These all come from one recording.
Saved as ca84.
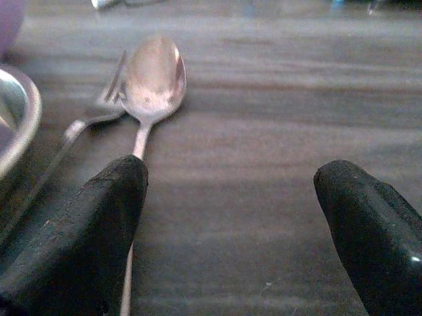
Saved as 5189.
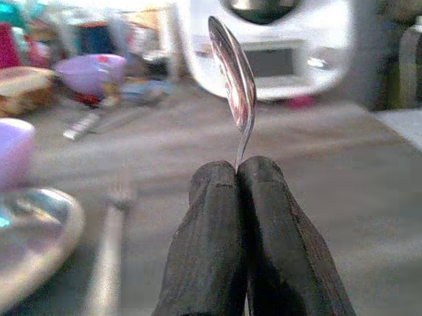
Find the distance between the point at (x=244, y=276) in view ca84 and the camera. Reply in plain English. Along the camera's viewing axis, the point at (x=244, y=276) in view ca84 is 88 millimeters out.
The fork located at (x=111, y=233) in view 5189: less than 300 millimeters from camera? yes
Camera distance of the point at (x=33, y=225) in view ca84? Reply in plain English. In camera coordinates, the point at (x=33, y=225) in view ca84 has a depth of 101 millimeters.
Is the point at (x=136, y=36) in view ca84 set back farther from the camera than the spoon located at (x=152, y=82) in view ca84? yes
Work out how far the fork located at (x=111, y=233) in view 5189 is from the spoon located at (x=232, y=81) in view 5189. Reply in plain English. As the crow flies, the fork located at (x=111, y=233) in view 5189 to the spoon located at (x=232, y=81) in view 5189 is 187 millimeters.
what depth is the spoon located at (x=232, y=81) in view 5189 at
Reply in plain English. The distance from the camera to the spoon located at (x=232, y=81) in view 5189 is 114 millimeters.
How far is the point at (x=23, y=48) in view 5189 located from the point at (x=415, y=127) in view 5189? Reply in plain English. The vector from the point at (x=23, y=48) in view 5189 to the point at (x=415, y=127) in view 5189 has a length of 788 millimeters.
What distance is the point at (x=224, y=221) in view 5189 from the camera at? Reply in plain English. The point at (x=224, y=221) in view 5189 appears at a camera distance of 64 millimeters.
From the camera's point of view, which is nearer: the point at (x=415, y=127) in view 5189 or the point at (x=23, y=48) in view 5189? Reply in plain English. From the camera's viewpoint, the closer of the point at (x=415, y=127) in view 5189 and the point at (x=23, y=48) in view 5189 is the point at (x=415, y=127) in view 5189.
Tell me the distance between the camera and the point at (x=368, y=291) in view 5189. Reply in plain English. Looking through the camera, the point at (x=368, y=291) in view 5189 is about 183 millimeters away.
